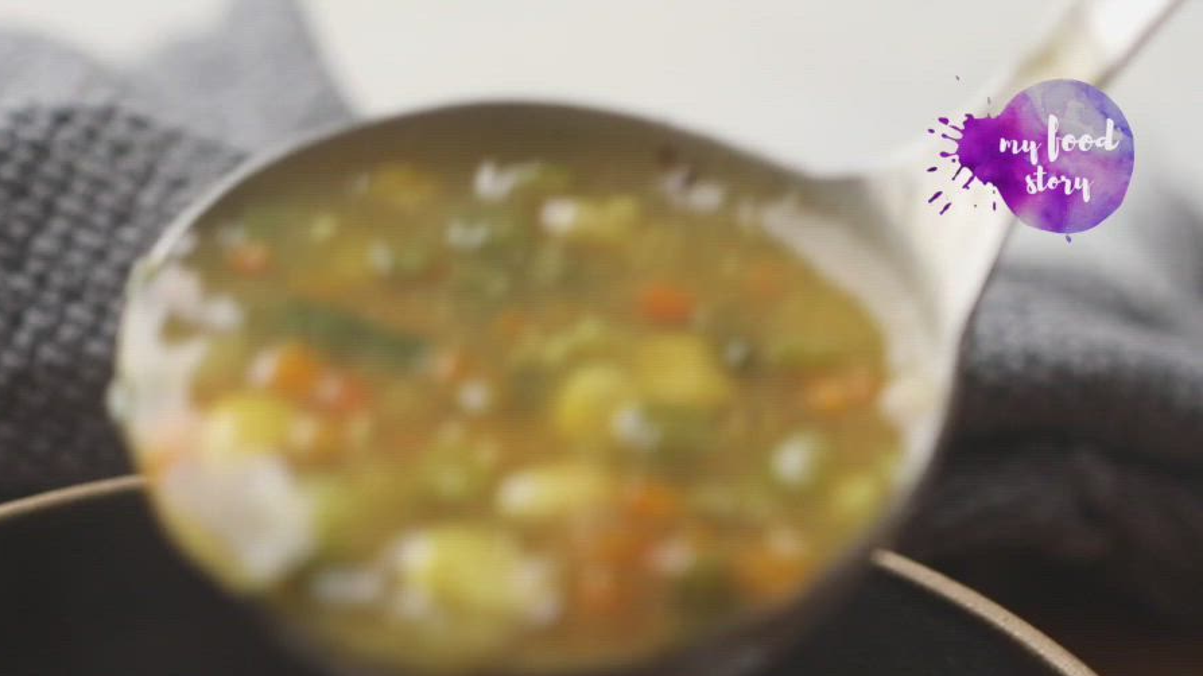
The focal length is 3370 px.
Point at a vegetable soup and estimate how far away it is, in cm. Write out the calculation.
Pixel: (507, 410)
Edges: (123, 392), (896, 432)
Size in the image = sqrt((896 - 123)**2 + (432 - 392)**2) = 774 px
Actual size ~ 8.7 cm
Distance = focal length * actual size / size in the image = 3370 * 8.7 / 774 = 37.9 cm
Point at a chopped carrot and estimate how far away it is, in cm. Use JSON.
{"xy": [771, 568], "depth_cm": 36.6}
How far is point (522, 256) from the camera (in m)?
0.398
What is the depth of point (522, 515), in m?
0.367
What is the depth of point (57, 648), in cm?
48.7
